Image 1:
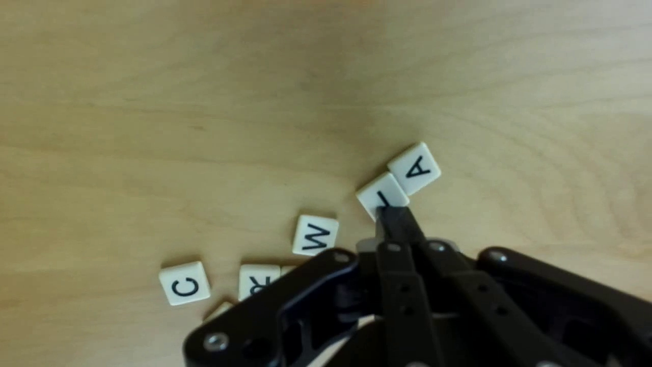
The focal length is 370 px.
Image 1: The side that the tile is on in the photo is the left.
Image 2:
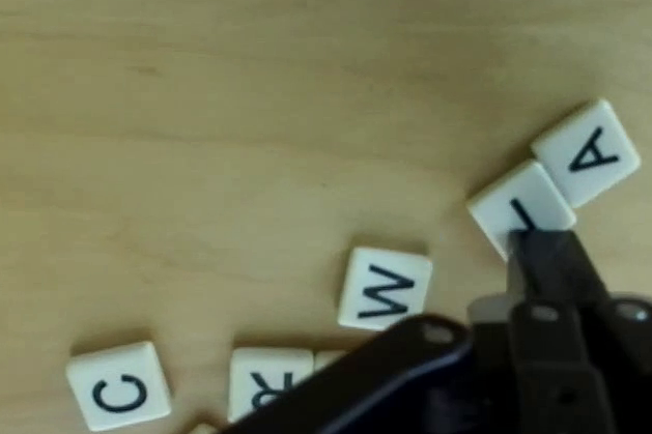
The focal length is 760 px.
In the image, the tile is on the left.
